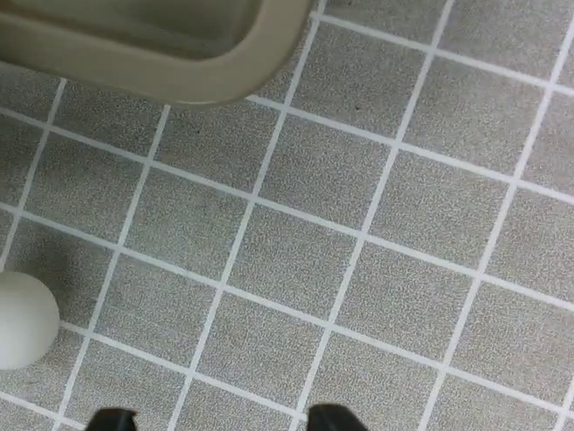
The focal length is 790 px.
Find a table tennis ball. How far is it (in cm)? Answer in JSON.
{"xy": [9, 310], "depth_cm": 32.8}
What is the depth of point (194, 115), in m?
0.346
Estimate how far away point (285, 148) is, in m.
0.339
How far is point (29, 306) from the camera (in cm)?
33.1
